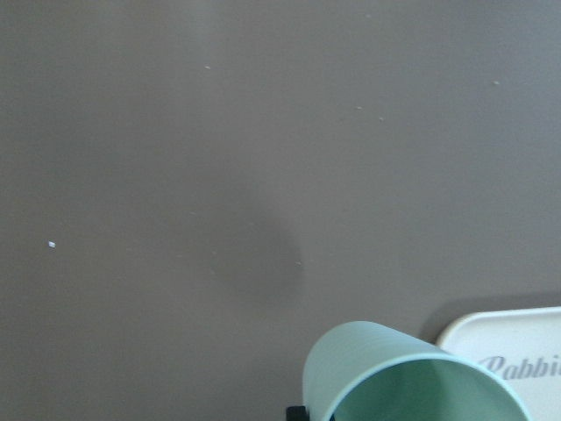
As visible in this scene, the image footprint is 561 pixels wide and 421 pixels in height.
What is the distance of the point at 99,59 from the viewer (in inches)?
10.68

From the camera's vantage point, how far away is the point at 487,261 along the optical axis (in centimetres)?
28.8

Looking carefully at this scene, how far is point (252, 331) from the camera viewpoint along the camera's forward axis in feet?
0.914

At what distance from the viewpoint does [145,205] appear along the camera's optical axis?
0.274 metres

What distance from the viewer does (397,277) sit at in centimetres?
28.4

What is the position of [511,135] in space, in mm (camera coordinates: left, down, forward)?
(-164, -55, 289)

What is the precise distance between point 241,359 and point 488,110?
0.244m

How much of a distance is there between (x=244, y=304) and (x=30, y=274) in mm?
144

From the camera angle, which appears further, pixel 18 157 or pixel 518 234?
pixel 518 234

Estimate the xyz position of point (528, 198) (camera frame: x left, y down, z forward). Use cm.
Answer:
(-17.6, -1.0, 29.0)

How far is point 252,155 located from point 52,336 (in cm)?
18.0

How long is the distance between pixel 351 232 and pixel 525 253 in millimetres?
127

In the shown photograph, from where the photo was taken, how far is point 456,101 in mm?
286

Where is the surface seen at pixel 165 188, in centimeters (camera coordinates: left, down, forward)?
(7.8, -1.7, 27.4)

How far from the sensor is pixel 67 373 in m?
0.272

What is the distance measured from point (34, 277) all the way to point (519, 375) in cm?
34.2

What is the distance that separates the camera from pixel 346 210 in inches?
11.11

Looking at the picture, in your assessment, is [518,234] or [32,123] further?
[518,234]

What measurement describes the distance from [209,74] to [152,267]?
0.445 ft

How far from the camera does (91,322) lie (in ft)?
0.894
